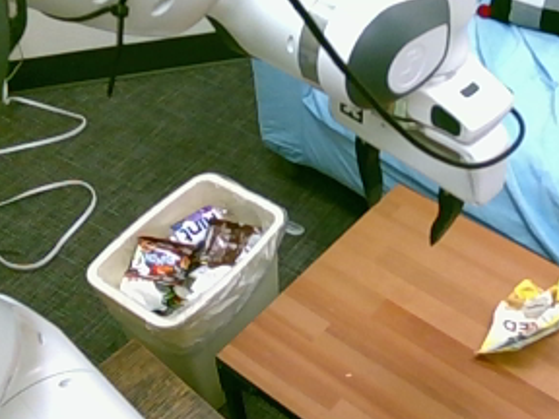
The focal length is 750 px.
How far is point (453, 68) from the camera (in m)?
0.649
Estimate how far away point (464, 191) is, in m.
0.705
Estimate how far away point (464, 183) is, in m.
0.700
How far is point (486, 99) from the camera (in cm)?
65.4
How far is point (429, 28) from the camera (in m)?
0.558
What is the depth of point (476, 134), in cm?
65.5
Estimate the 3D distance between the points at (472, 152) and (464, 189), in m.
0.053
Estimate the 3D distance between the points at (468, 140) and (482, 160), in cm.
2.2
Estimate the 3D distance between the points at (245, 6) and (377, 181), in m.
0.295
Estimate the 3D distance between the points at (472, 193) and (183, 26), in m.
0.377
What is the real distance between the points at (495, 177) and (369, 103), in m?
0.175
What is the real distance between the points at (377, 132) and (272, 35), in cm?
20.2
